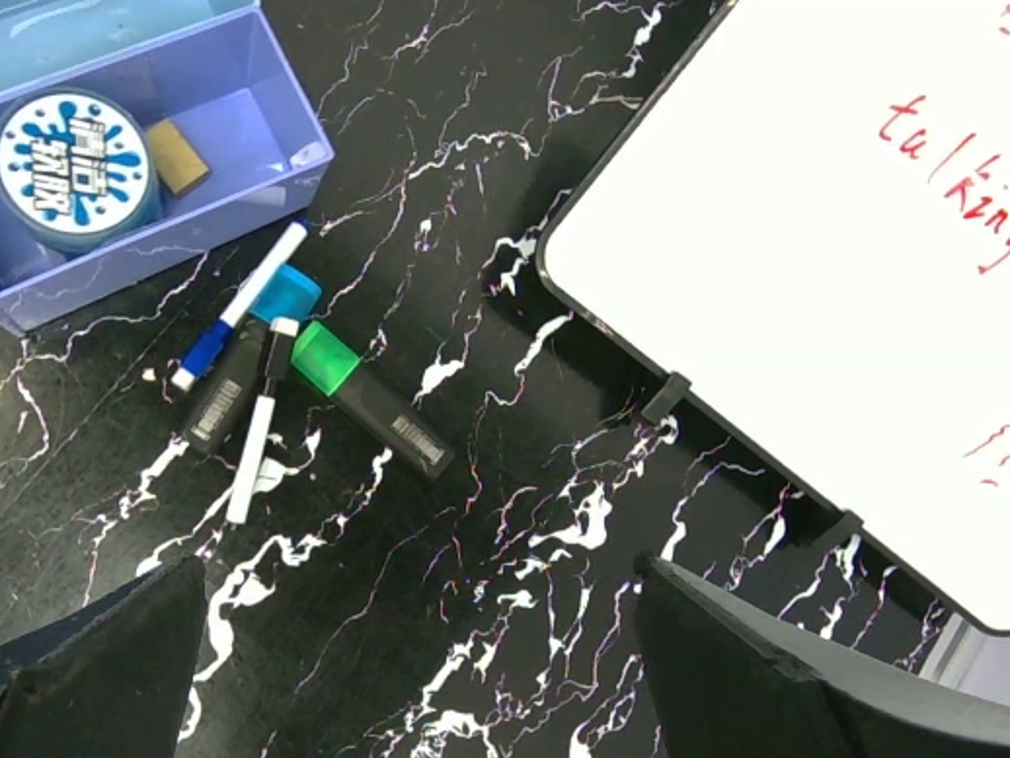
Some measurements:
Q: Let's figure out how wide the round blue-and-white tin at (75,160) is. Give it in centimeters.
A: 6.2
Q: From the camera, how far is the table at (533,645) (centimeters)?
A: 44.3
Q: Who is nearer to the camera, the round blue-and-white tin at (75,160) or the whiteboard at (884,256)?
A: round blue-and-white tin
Q: Tell me how far into the scene the purple bin at (184,238) sits, measured from the camera. Give it in centimeters.
A: 36.3
